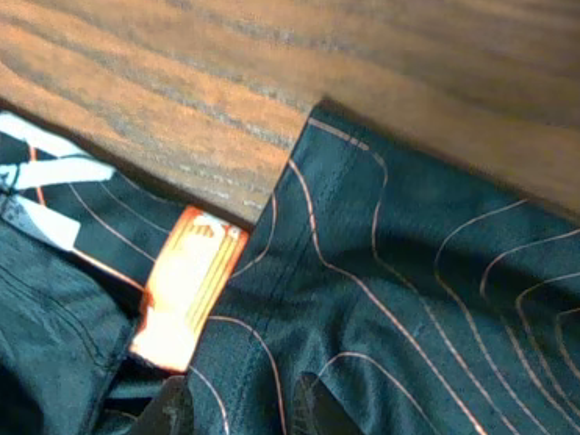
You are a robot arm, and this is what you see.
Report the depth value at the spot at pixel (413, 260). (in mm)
~176mm

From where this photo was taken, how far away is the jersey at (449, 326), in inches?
~6in

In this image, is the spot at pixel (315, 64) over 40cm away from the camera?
no

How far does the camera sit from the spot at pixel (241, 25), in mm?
~185mm

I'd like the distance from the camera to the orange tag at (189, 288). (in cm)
~17cm

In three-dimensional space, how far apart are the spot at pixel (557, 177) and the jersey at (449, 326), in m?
~0.07m

